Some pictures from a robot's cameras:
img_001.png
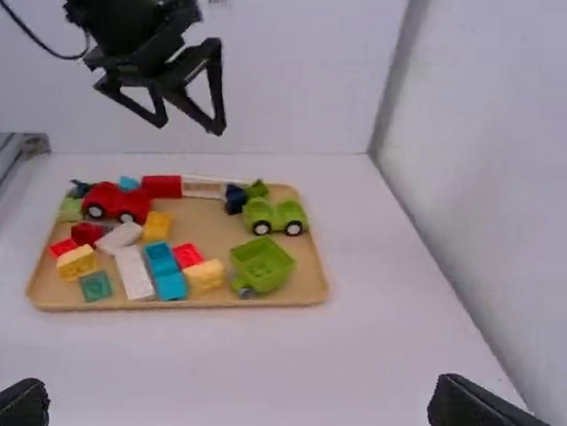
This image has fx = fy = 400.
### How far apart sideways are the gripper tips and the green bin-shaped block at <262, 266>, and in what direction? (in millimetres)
right 27 millimetres

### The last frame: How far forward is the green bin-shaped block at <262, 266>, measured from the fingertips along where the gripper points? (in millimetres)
about 396 millimetres

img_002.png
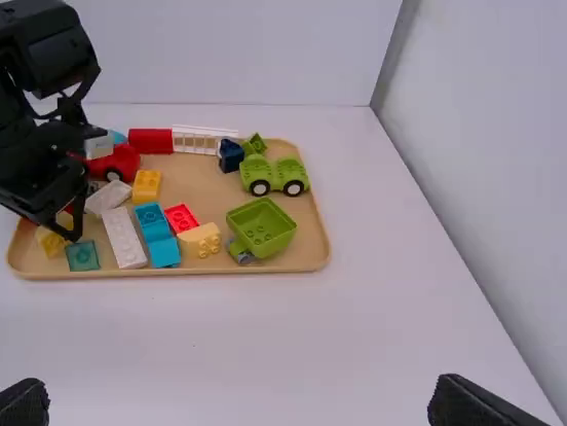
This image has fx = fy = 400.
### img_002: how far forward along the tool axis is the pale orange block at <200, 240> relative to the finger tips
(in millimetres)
about 348 millimetres

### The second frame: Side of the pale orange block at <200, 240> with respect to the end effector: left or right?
left

